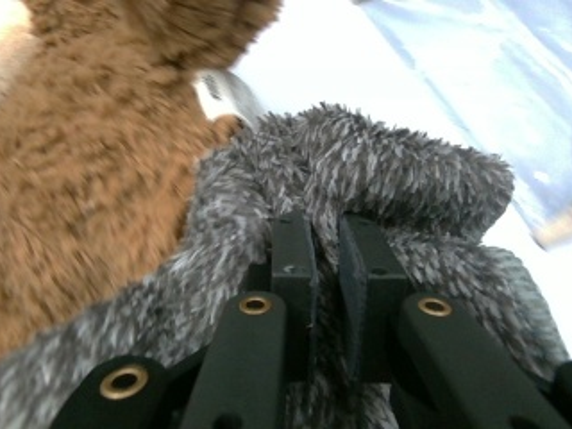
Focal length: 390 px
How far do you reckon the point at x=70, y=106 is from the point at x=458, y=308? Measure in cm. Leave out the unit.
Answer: 16.8
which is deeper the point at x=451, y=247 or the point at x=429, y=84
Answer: point at x=429, y=84
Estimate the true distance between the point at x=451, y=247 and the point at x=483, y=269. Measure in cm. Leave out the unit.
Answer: 0.9
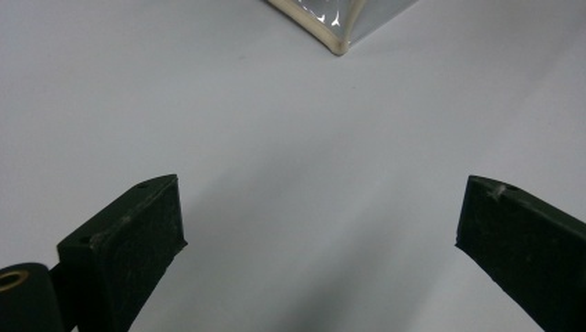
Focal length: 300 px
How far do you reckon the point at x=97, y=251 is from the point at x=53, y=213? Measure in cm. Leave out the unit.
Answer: 12.3
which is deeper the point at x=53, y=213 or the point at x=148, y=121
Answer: point at x=148, y=121
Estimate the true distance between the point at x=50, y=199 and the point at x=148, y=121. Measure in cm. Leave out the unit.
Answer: 6.4
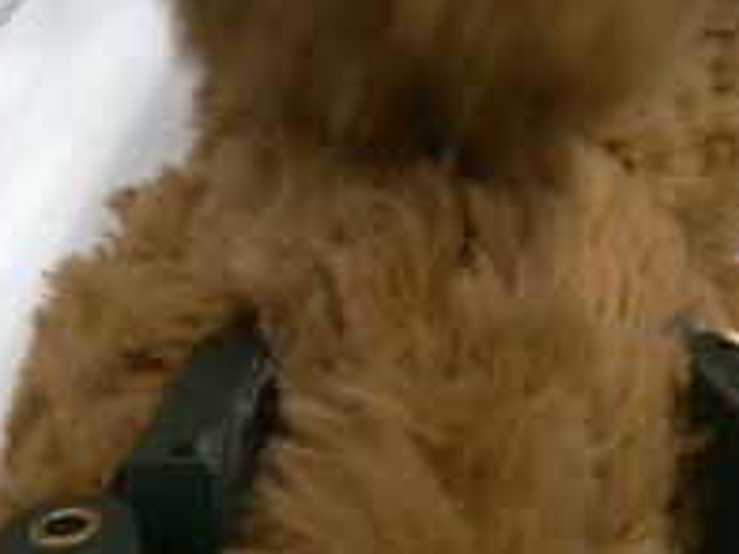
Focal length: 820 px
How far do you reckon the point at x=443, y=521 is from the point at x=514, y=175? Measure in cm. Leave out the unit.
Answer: 4.5
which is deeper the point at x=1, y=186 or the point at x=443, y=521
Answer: point at x=1, y=186
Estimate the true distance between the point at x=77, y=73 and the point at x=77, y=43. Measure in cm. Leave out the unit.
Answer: 1.5
